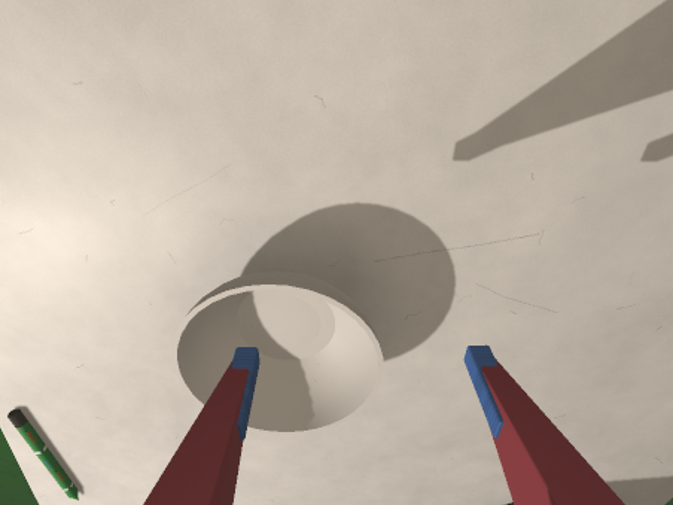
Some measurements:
Between the pen at (x=42, y=452) and the point at (x=122, y=118), the one closer to the camera is the point at (x=122, y=118).
Comparing how far the bowl at (x=294, y=346) and the point at (x=152, y=45) are from the camera, the farther is the bowl at (x=294, y=346).
From the lens, the point at (x=18, y=61) is about 17.4cm away.
The range from the camera to the point at (x=294, y=328) is 24.8cm.
In the real scene, the bowl at (x=294, y=346) and the pen at (x=42, y=452) are separated by 24.7cm, point to point.
The point at (x=197, y=51) is at a depth of 17.3cm.
Between the point at (x=294, y=328) and the point at (x=544, y=161), the distance is 17.1cm.
When the point at (x=240, y=14) and the point at (x=544, y=161) are compared by camera distance, the farther is the point at (x=544, y=161).
